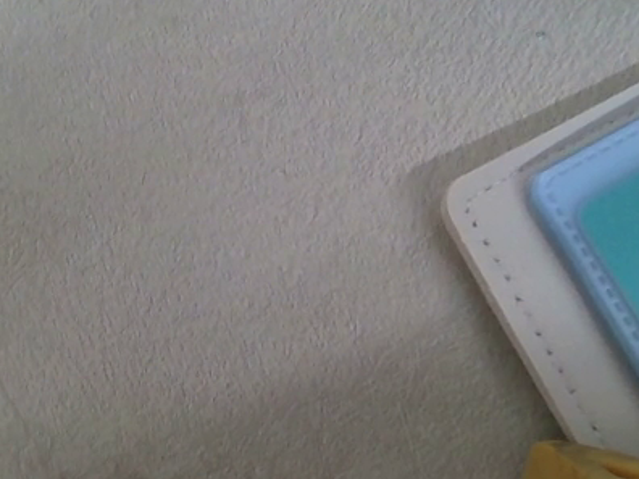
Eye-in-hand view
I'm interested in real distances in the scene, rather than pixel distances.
Point (25, 141) lies at a distance from point (610, 166) of about 9.6 cm.
The estimated depth of point (438, 73) from the camera is 10.6 cm.
The distance separating point (438, 73) and point (258, 107) is roughly 3.0 cm.
Point (325, 100) and point (399, 476) are 6.1 cm apart.
The scene depth at point (399, 476) is 10.0 cm.
Relative to the camera, point (325, 100) sits at a depth of 10.6 cm.
